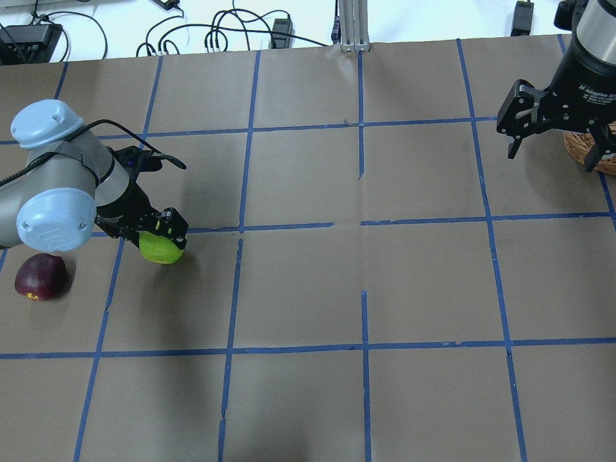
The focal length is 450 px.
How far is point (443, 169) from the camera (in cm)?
92.5
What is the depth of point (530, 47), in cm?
104.4
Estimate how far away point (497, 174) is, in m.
0.911
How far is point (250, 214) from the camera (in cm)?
90.9
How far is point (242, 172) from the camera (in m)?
0.945
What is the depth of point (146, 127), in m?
1.011
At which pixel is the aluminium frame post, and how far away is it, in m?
(353, 14), 0.971 m
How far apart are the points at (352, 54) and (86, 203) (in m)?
0.715
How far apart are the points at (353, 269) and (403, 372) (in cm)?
20.5
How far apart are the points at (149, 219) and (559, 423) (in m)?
0.742
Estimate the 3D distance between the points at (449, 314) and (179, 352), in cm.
48.6
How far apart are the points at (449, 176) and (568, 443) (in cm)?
51.4
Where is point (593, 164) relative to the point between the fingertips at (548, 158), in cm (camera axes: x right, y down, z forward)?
4.1, 1.2, -2.5
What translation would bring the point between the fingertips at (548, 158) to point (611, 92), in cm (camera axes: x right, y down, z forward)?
-0.6, -3.6, -14.5
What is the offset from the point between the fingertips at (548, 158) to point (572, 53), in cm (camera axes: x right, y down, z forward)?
-3.9, -7.4, -14.0
